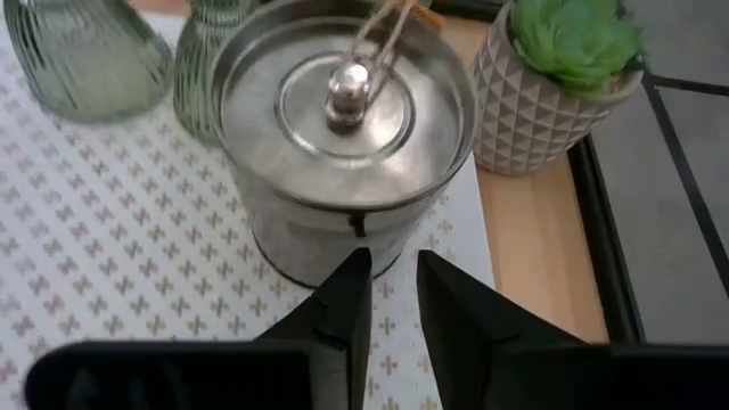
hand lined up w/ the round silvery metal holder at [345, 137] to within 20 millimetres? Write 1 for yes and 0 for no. 0
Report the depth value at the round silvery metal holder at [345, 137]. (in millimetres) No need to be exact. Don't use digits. Ninety-nine millimetres
